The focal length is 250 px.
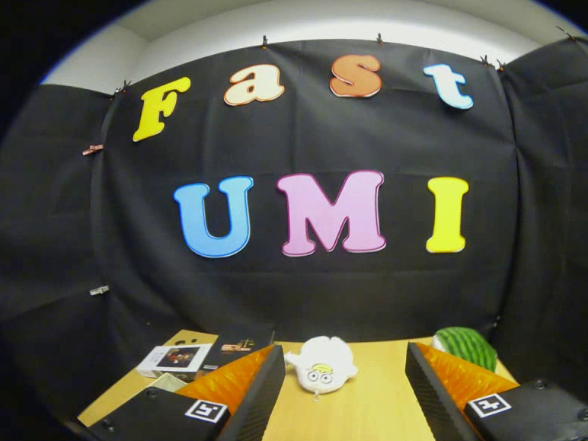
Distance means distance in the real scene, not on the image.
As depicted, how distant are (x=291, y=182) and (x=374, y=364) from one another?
71.2 cm

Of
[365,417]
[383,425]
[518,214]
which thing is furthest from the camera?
[518,214]

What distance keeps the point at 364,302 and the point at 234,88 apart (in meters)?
1.096

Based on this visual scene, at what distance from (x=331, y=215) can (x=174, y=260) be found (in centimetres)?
66.6

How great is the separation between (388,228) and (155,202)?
929mm

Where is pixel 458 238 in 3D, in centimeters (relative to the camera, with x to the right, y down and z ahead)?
(60.4, 6.4, 77.7)

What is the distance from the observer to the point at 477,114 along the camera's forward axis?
748mm

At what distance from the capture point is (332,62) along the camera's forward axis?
82.8cm

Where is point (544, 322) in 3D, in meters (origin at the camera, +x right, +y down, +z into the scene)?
(0.958, 0.436, 0.517)

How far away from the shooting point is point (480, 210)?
0.761 metres

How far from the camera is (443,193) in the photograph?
0.782 metres

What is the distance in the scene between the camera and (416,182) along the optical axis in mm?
795

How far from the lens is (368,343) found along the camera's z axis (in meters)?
0.697

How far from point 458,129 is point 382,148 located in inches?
13.65

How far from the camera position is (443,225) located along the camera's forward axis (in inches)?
30.88

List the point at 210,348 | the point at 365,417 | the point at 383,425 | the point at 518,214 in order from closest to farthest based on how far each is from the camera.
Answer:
1. the point at 383,425
2. the point at 365,417
3. the point at 210,348
4. the point at 518,214

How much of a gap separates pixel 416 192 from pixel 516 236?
52.7cm

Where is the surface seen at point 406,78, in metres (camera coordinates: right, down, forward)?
(0.404, -0.691, 0.790)

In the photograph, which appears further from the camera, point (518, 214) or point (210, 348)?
point (518, 214)

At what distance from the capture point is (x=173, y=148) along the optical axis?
0.923 metres

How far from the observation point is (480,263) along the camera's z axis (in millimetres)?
765

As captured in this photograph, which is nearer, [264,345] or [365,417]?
[365,417]
